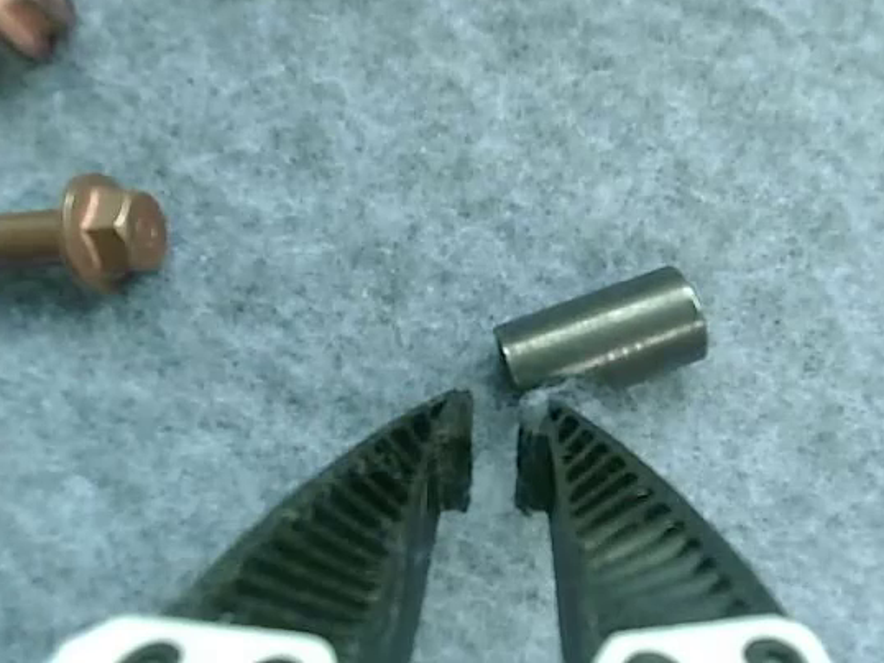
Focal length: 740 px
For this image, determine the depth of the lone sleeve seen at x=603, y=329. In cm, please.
12.6 centimetres.
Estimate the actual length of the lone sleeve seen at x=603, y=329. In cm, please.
3.5 centimetres.
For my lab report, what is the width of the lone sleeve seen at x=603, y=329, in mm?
17 millimetres.
